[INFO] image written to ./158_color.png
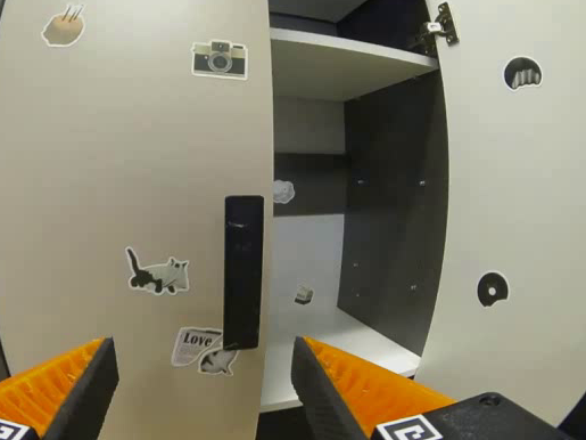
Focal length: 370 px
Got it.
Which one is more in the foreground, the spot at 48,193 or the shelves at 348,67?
The spot at 48,193, I think.
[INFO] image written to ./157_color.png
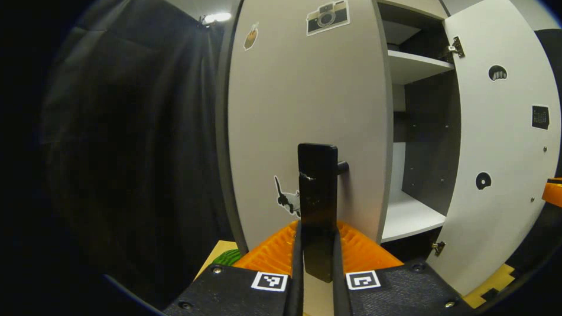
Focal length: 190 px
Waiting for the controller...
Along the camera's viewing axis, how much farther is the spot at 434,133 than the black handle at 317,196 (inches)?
10.5 in more distance.
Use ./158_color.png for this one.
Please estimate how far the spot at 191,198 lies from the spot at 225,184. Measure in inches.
My estimate is 1.2 in.
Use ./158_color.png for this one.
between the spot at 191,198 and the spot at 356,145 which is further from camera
The spot at 356,145.
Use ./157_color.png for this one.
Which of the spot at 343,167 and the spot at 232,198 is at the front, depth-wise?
It's the spot at 343,167.
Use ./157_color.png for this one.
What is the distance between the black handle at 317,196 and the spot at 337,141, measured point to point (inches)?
Somewhere around 2.2 in.
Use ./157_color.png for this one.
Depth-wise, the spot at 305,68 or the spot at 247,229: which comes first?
Going with the spot at 305,68.
